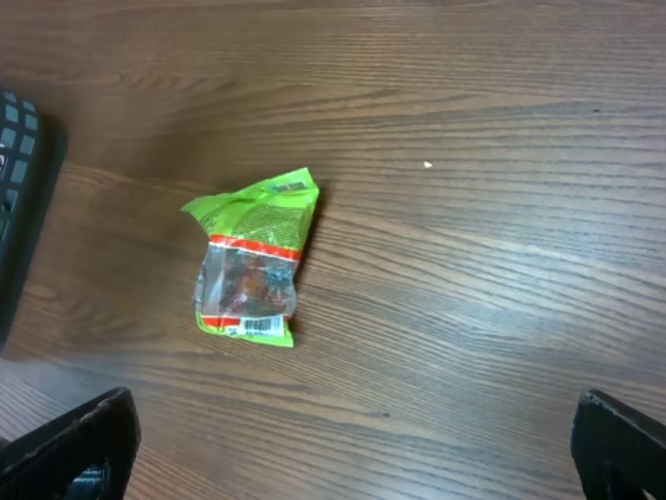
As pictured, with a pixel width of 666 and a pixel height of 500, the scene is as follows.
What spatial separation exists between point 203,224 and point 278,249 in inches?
3.61

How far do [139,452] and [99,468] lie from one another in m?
0.468

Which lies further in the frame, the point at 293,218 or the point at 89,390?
the point at 89,390

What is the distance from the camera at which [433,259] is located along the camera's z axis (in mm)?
378

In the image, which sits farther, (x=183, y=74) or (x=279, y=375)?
(x=183, y=74)

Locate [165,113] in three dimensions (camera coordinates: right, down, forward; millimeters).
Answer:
(-197, -161, 537)

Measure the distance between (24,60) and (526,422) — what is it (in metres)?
0.808

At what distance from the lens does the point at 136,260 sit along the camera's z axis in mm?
526

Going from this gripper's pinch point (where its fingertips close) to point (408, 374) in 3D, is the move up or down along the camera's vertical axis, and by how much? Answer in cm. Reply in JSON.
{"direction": "down", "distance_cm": 7.0}

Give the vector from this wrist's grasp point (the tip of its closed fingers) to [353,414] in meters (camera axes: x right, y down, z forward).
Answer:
(0.014, 0.109, 0.296)

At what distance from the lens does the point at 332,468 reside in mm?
393

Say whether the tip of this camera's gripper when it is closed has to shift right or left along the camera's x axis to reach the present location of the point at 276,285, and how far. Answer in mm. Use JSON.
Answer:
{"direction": "left", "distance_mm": 54}

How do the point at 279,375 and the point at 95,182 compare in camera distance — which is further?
the point at 95,182

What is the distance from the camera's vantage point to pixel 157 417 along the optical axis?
0.482 m

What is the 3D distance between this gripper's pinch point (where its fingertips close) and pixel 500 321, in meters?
0.286

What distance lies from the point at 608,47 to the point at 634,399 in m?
0.266

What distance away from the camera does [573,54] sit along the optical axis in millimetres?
350

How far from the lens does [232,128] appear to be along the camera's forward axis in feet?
1.609

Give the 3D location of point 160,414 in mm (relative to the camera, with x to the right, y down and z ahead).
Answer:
(-182, 174, 482)

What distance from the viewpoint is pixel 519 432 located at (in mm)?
333

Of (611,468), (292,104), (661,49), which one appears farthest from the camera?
(292,104)

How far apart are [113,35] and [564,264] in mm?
610

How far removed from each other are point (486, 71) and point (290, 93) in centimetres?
19.4

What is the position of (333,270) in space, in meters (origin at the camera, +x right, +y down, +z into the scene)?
(0.001, 0.019, 0.417)

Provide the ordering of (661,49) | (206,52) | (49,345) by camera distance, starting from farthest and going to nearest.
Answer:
(49,345)
(206,52)
(661,49)

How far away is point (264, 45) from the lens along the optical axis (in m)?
0.487

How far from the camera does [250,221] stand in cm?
42.0
